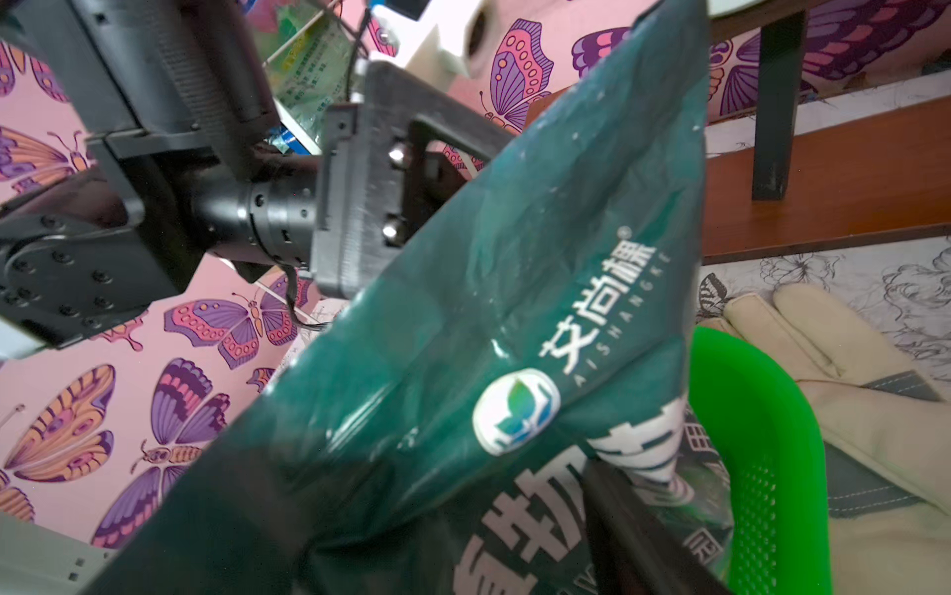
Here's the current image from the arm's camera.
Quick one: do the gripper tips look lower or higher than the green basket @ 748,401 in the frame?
lower
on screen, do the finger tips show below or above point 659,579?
above
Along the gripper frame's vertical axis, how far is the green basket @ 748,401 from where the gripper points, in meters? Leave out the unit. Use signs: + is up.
-0.072
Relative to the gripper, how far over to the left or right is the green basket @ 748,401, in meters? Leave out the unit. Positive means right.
0.185
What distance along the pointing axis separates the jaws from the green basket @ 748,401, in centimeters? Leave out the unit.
10.6
